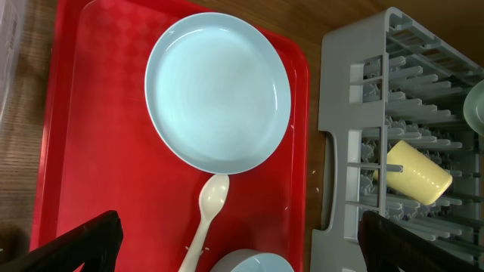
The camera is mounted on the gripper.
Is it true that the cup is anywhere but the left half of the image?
yes

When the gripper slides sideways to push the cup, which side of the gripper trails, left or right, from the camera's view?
left

